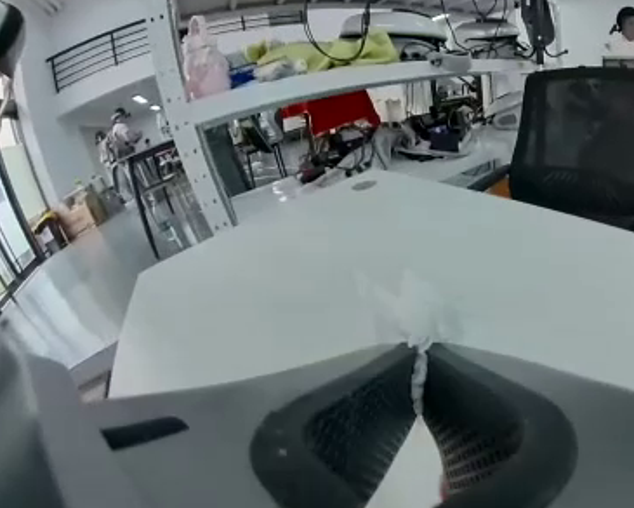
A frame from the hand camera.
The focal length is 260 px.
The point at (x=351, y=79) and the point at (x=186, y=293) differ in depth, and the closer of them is the point at (x=186, y=293).
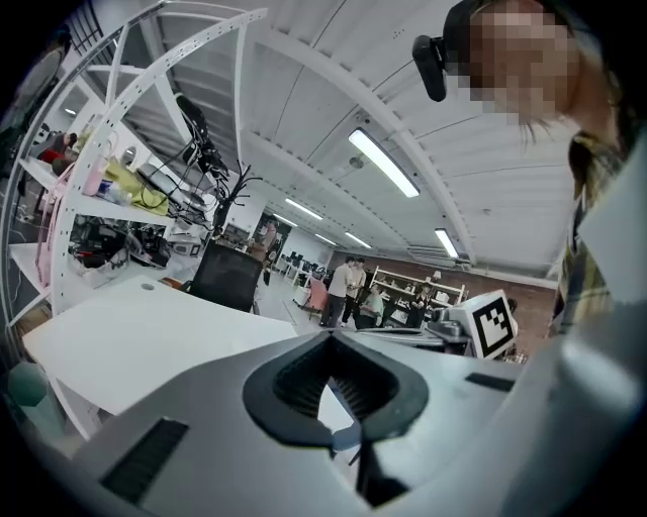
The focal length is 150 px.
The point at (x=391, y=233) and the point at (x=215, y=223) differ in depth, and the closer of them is the point at (x=215, y=223).
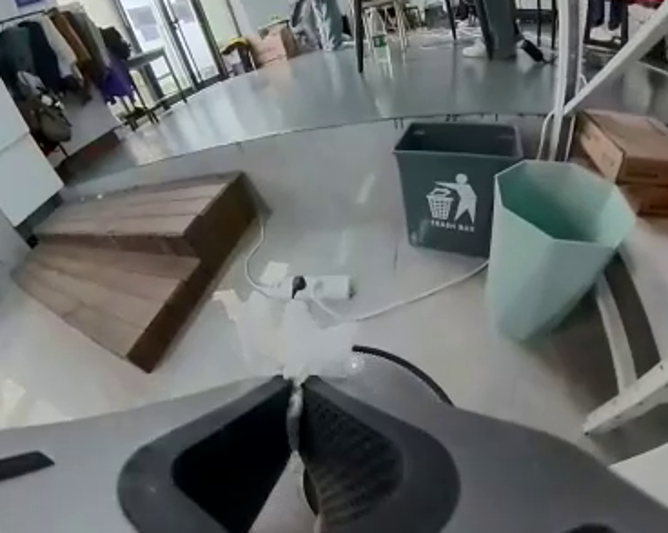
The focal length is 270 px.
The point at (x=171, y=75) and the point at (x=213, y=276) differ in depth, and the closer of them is the point at (x=213, y=276).
